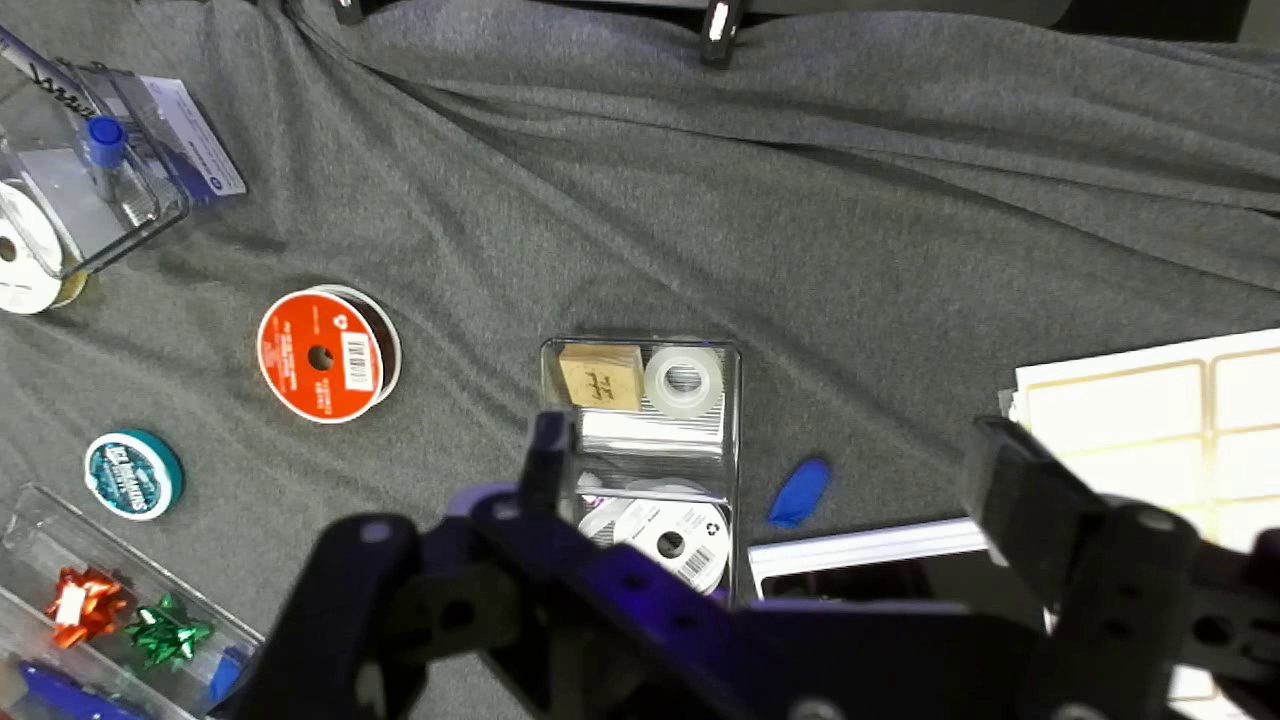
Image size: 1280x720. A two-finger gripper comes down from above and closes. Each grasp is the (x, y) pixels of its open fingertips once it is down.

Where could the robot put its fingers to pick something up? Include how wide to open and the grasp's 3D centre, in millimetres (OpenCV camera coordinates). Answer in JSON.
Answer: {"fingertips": [[622, 430], [649, 319]], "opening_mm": 84, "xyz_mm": [-3, 9, 506]}

